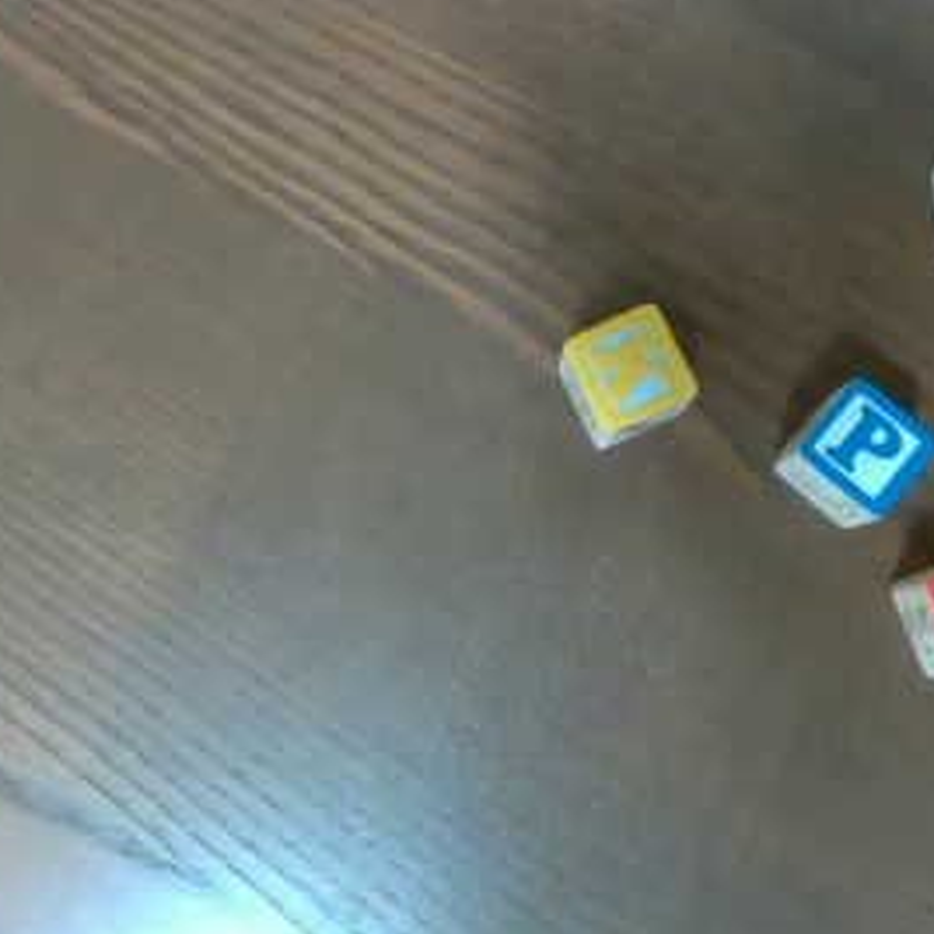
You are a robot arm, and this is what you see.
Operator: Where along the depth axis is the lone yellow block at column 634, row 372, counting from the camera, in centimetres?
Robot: 33.0 cm
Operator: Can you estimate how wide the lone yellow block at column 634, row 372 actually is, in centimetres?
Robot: 3.5 cm
